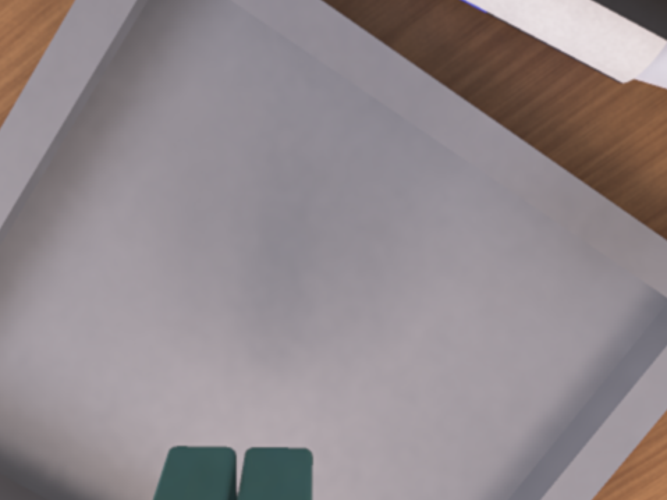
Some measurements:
Measured from the camera, the tray located at (276, 283) is 0.14 m away.
Measured from the camera, the spot at pixel (553, 424) is 0.15 m away.
Measured from the camera, the spot at pixel (646, 287) is 0.14 m away.
Measured from the camera, the spot at pixel (87, 212) is 0.14 m away.
Measured from the camera, the spot at pixel (134, 106) is 0.13 m away.
Measured from the camera, the spot at pixel (348, 133) is 0.14 m away.
The z-distance from the camera to the spot at pixel (110, 443) is 0.15 m.
